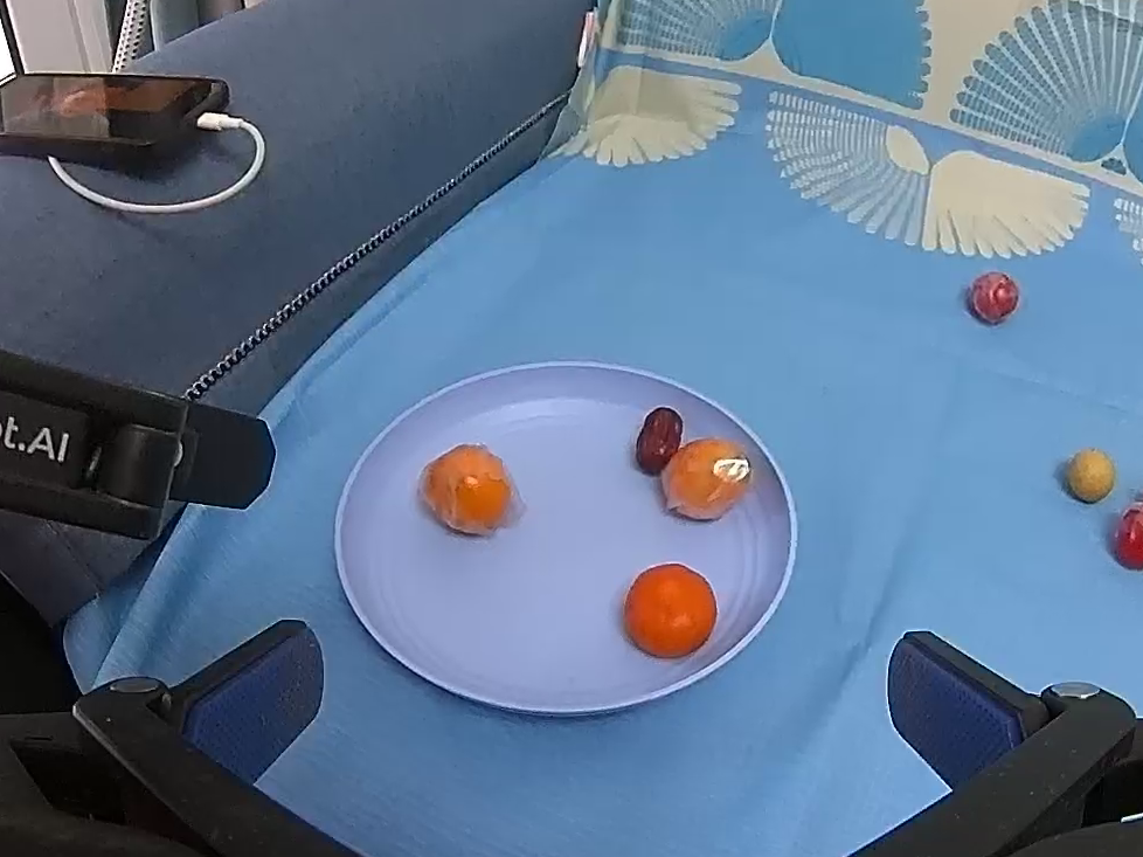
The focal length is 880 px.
### Tell me the width of the orange at (x=669, y=602) in the real world. Use a full sentence.
To grasp the orange at (x=669, y=602), the gripper must open about 3.6 centimeters.

### Does a 40 centimeters opening suffice to grasp the plate at (x=512, y=617) across its width?
Yes.

### distance camera the date at (x=662, y=433)
Use a full sentence.
Measured from the camera, the date at (x=662, y=433) is 41.0 centimeters away.

